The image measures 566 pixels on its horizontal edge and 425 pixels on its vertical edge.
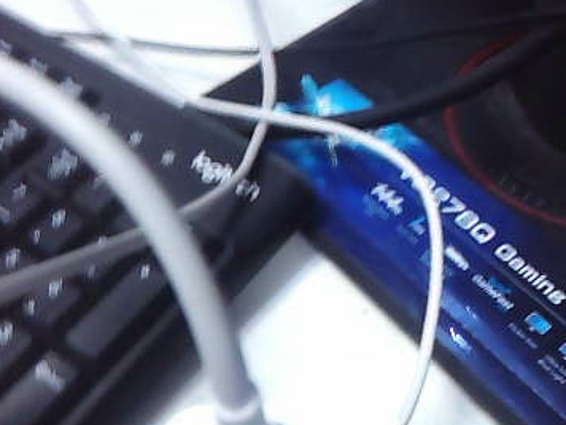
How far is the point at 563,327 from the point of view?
0.713ft

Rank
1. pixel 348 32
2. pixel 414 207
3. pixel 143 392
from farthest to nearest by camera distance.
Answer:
1. pixel 348 32
2. pixel 414 207
3. pixel 143 392

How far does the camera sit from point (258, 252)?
238 millimetres

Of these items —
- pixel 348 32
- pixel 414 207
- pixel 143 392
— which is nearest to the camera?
pixel 143 392

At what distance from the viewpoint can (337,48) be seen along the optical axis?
1.048 feet

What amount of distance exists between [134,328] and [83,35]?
18.1 centimetres

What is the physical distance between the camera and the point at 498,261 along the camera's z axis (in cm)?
23.6

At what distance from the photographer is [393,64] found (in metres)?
0.31

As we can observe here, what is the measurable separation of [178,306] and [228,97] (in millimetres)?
108

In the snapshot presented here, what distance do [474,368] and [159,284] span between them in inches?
3.91

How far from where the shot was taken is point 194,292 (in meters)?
0.07

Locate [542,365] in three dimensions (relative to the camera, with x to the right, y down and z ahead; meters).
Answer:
(0.078, 0.046, 0.209)

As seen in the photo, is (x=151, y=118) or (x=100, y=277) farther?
(x=151, y=118)

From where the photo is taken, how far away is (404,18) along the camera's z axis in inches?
13.22

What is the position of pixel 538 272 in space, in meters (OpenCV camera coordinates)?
(0.084, 0.020, 0.231)

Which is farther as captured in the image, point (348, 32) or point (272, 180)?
point (348, 32)

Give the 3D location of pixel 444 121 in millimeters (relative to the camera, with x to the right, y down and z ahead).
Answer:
(64, -36, 284)

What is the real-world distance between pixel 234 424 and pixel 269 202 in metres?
0.17

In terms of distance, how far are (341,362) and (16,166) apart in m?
0.13

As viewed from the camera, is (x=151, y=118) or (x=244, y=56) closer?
(x=151, y=118)

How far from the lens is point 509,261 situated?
23.5 cm

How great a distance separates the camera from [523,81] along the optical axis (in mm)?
276

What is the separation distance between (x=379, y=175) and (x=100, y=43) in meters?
0.15
